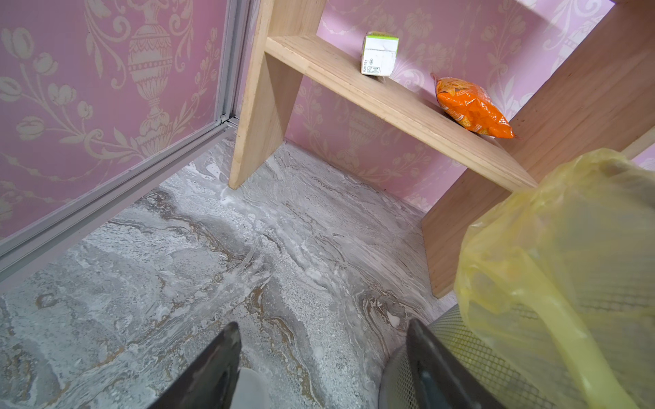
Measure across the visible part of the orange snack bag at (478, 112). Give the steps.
Physical size ≈ 13.1 cm
Edge pixels: (440, 78), (506, 138)
Size in the image = sqrt((506 - 440)^2 + (138 - 78)^2) = 89 px
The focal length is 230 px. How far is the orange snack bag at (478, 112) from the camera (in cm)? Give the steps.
Distance from the camera = focal length * physical size / size in the image = 230 * 13.1 / 89 = 33.9 cm
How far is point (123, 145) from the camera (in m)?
0.349
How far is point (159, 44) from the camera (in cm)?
33.3
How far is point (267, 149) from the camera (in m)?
0.444
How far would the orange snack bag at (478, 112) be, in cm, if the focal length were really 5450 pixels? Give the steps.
Distance from the camera = focal length * physical size / size in the image = 5450 * 13.1 / 89 = 802.2 cm
